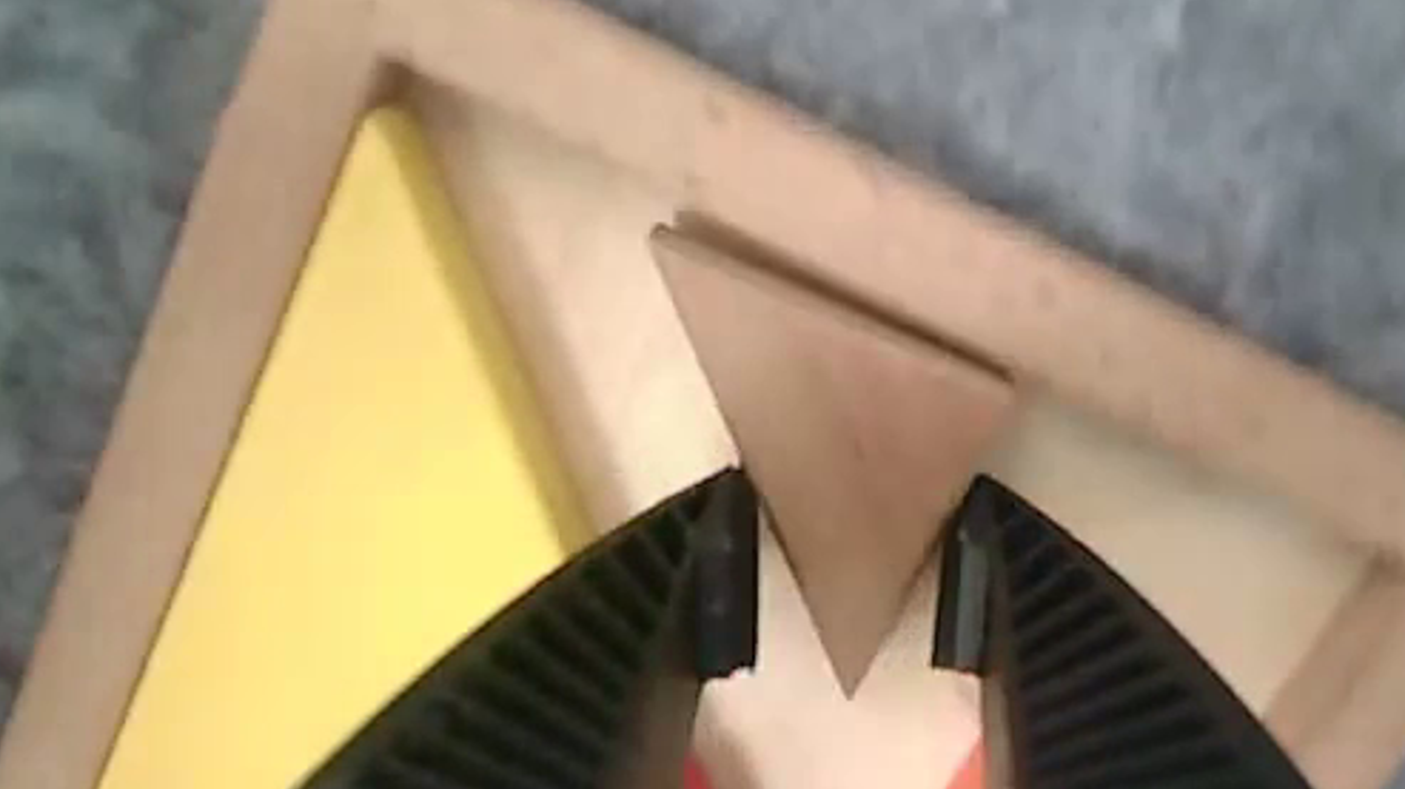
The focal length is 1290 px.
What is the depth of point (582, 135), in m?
0.11
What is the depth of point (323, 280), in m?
0.11
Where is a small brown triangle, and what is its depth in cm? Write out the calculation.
Pixel: (833, 414)
Edge pixels: (748, 465), (980, 364)
Apparent size = sqrt((980 - 748)^2 + (465 - 364)^2) = 253 px
Real size: about 2.3 cm
Depth = focal length * real size / apparent size = 1290 * 2.3 / 253 = 11.7 cm
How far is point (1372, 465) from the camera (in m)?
0.12
